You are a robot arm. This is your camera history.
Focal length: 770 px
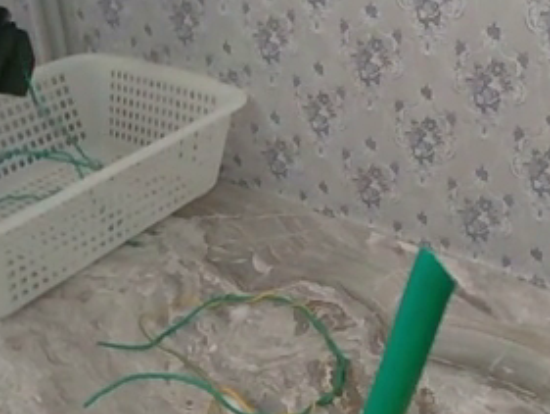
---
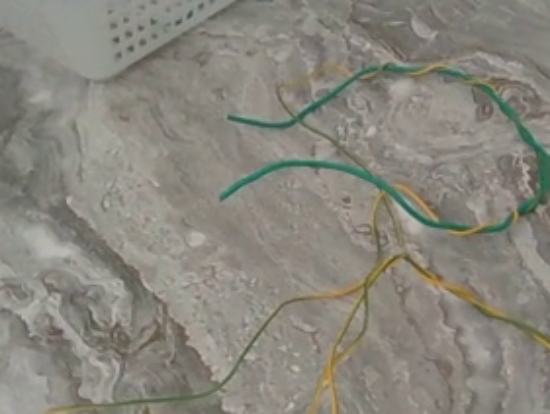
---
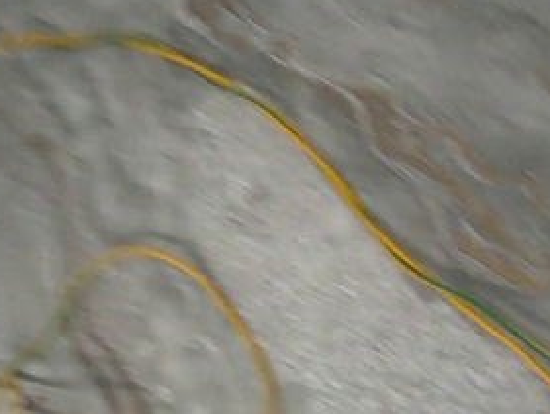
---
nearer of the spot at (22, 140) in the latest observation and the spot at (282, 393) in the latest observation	The spot at (282, 393) in the latest observation
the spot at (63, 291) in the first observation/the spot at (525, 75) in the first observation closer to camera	The spot at (525, 75) in the first observation
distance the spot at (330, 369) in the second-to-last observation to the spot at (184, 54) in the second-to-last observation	27.4 cm
